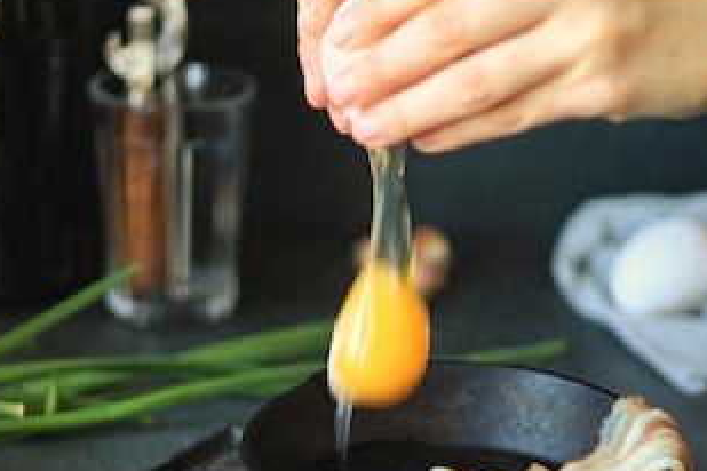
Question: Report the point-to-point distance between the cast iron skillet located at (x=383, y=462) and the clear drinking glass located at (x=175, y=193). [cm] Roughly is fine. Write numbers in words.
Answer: twenty-six centimetres

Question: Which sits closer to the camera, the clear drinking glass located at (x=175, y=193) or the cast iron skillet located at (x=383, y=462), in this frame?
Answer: the cast iron skillet

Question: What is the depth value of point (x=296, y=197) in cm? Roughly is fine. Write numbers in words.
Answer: one hundred forty-eight centimetres

